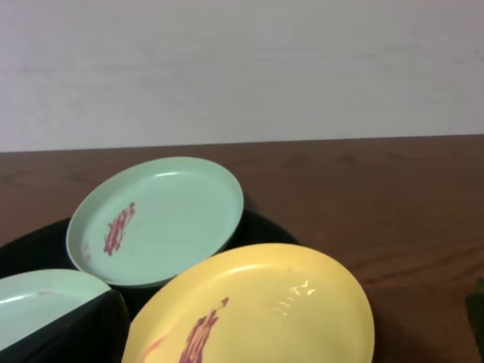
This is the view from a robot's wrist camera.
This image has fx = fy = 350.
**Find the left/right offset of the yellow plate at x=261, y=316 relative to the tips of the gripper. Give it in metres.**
0.022 metres to the left

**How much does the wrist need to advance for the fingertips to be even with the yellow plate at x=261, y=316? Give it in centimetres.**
13.4 centimetres

